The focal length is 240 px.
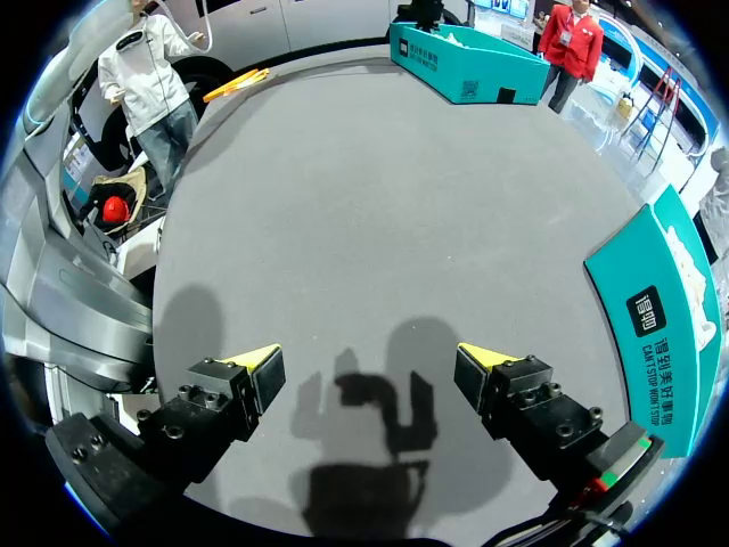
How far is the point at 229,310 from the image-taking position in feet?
0.818

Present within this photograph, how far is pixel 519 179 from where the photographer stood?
306 millimetres

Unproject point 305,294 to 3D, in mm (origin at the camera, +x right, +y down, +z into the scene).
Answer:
(-66, 33, 253)

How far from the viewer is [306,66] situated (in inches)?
23.51

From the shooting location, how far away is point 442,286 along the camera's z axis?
24.5cm

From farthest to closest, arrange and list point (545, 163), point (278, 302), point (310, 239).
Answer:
point (545, 163)
point (310, 239)
point (278, 302)

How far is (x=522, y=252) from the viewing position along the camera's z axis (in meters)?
0.253

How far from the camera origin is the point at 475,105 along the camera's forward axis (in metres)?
0.411

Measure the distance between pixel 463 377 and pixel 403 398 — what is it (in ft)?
0.398

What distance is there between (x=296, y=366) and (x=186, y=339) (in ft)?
0.532

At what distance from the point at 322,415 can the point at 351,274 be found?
0.493 ft

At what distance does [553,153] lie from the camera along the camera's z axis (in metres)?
0.337

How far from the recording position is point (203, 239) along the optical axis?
0.299m

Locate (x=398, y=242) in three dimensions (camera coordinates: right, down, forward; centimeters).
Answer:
(3.6, -2.4, 27.2)

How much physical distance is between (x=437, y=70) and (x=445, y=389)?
586 millimetres

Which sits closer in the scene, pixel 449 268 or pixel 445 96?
pixel 449 268

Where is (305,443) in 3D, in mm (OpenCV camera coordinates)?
(-60, 176, 183)

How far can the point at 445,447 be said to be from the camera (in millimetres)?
172

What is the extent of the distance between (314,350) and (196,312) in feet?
0.560

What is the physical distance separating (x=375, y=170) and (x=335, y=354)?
0.814ft

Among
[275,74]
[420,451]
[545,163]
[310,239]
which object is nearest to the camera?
[420,451]

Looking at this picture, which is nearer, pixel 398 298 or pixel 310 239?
pixel 398 298

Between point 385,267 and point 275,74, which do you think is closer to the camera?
point 385,267
